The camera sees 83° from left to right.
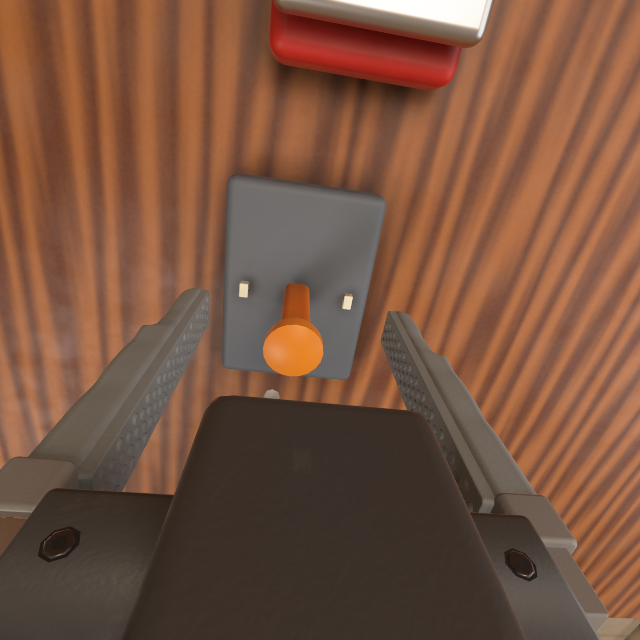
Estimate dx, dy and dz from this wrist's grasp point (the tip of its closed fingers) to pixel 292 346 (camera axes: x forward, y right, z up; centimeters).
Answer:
(0.6, -0.3, -1.4)

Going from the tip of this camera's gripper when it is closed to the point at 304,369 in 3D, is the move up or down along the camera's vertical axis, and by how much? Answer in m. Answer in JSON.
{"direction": "down", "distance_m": 0.026}

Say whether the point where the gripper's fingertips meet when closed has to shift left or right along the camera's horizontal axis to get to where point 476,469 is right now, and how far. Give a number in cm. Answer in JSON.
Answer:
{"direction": "right", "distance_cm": 4.7}

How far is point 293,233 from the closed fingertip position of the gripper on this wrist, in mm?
82

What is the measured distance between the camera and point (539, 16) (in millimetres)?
204

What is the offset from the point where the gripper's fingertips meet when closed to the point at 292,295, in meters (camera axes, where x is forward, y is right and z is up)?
(0.050, -0.007, 0.013)

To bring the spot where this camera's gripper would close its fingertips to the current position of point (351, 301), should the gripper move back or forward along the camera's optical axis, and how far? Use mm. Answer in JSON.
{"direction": "forward", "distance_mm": 78}

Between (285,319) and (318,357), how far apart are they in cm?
2.5

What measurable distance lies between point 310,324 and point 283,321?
1.3 centimetres

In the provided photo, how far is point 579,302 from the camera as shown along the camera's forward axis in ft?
0.934

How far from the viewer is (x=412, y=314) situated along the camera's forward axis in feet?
0.931

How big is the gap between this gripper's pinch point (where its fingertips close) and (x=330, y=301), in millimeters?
86

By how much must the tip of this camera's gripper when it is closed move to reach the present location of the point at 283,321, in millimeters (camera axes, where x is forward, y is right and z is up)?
(10, -8, -2)

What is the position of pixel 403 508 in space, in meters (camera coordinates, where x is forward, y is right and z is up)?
(0.037, 0.009, -0.019)

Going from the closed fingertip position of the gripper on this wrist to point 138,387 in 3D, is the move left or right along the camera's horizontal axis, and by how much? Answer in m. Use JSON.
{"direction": "left", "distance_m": 0.038}

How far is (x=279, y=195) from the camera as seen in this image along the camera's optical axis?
0.722 feet

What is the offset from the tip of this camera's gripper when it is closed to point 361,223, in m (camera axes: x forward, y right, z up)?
(0.061, 0.036, 0.059)

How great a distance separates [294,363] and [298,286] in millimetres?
69

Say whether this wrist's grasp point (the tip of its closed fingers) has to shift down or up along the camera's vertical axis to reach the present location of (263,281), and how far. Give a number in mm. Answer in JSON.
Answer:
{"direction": "up", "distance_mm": 24}

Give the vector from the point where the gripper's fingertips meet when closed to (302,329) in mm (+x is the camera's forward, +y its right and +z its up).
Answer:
(6, 1, -6)
